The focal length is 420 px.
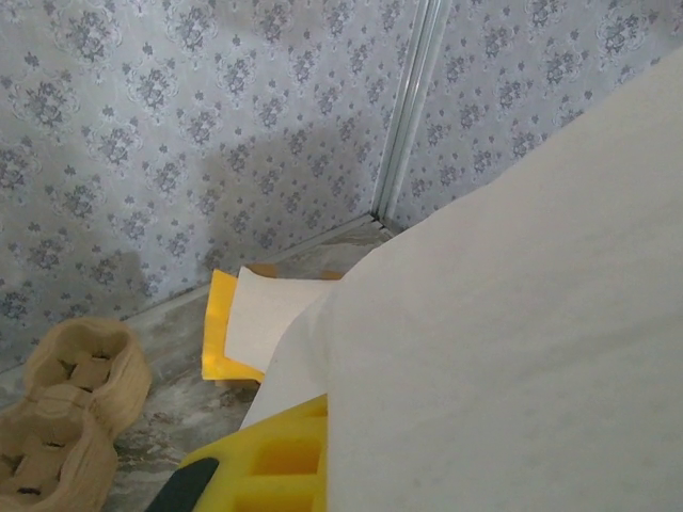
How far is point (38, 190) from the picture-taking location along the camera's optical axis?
1.628 ft

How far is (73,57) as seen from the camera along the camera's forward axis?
44.0 cm

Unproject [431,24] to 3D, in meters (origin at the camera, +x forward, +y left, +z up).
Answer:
(0.734, -0.150, 0.411)

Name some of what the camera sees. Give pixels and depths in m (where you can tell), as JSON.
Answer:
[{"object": "white sheet", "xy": [512, 320]}, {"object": "corner post", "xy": [411, 108], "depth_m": 0.841}, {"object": "tabletop", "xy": [160, 427], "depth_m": 0.569}]

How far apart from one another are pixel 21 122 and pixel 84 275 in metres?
0.238

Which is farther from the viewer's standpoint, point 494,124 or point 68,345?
point 494,124

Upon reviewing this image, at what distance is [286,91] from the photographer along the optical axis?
0.650 m

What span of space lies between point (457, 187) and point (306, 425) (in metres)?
0.830

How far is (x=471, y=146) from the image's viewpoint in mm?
792

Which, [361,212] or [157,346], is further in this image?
[361,212]

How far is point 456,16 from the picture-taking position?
0.713 metres

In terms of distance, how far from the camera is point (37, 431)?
1.437 feet

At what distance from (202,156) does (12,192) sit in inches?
9.25

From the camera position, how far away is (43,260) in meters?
0.550

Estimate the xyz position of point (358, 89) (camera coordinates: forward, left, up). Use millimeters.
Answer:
(751, -20, 301)

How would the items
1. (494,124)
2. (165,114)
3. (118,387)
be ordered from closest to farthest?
(118,387) < (165,114) < (494,124)

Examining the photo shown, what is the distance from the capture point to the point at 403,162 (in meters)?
0.926

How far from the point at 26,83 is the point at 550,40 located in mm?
681
